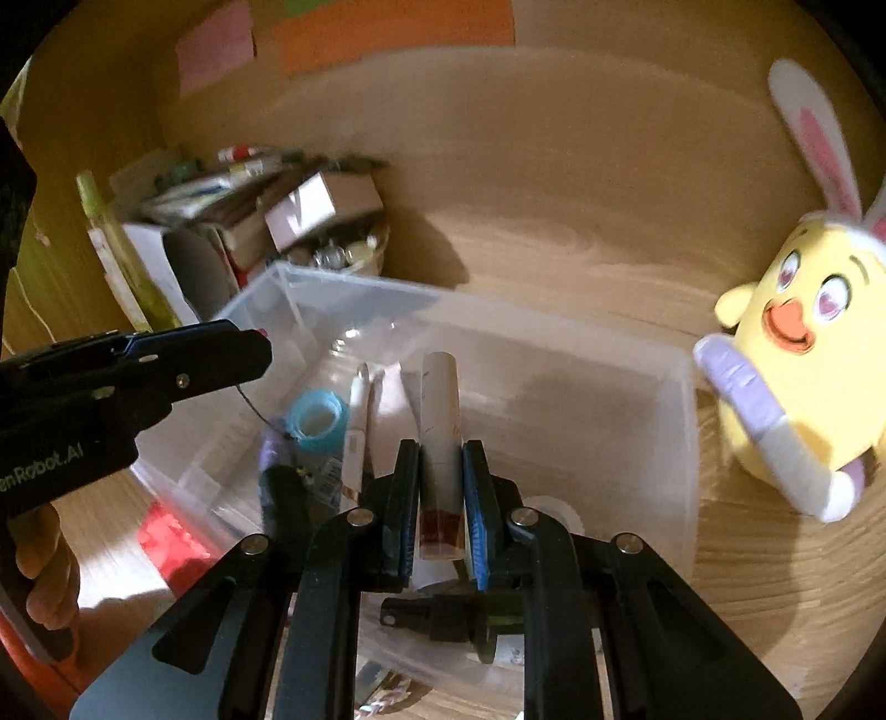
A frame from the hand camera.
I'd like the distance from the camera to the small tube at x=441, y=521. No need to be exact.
4 in
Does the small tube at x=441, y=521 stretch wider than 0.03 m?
nope
